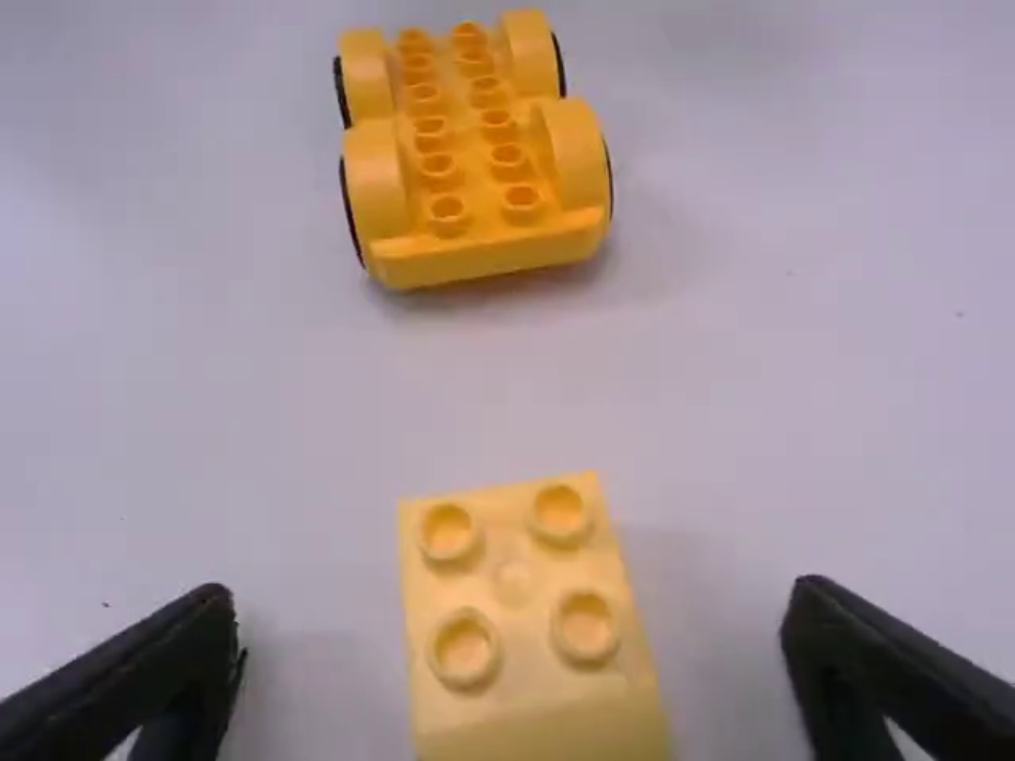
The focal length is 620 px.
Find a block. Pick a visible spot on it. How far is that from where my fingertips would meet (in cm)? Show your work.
Where the fingertips would meet: pixel (514, 615), depth ≈ 9.5 cm
Block: pixel (530, 658), depth ≈ 8.1 cm
Forward = object depth − fingertip depth = 8.1 − 9.5 = -1.4 cm
Right of the fingertips ≈ 0.2 cm
Down from the fingertips ≈ 0.1 cm
Straight-line distance = √(forward² + right² + down²) = √((-1.4)² + 0.2² + 0.1²) = 1.4 cm
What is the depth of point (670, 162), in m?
0.18
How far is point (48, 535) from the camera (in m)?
0.12
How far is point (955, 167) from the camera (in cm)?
17.3
